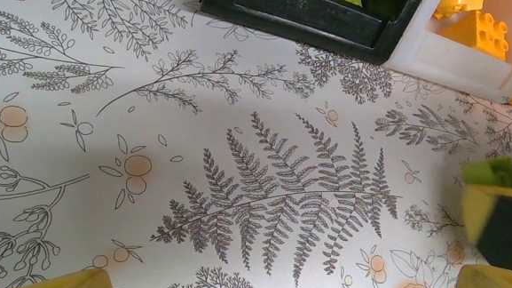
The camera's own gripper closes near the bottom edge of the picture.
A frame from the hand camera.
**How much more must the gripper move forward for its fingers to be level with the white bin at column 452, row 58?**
16.8cm

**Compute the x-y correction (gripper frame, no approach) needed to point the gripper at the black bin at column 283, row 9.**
right by 0.1cm and up by 6.2cm

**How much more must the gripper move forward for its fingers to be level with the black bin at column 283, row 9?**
13.6cm

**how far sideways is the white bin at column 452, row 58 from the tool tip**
right by 11.5cm

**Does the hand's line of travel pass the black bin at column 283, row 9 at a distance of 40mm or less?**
no

